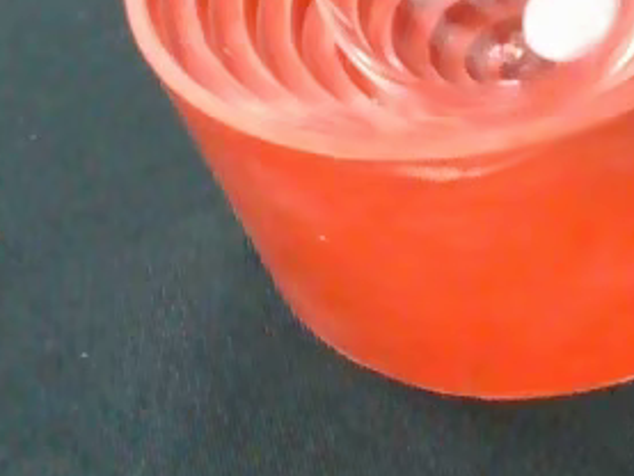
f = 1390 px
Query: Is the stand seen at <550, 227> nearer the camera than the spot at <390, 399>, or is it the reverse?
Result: The stand seen at <550, 227>.
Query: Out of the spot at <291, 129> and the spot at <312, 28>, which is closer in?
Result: The spot at <291, 129>.
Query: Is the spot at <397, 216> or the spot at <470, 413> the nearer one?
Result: The spot at <397, 216>.
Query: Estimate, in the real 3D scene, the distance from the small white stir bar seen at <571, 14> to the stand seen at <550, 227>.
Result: 2.7 centimetres.
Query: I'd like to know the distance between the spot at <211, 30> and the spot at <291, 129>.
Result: 3.2 centimetres.
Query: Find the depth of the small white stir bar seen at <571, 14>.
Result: 16.4 centimetres.
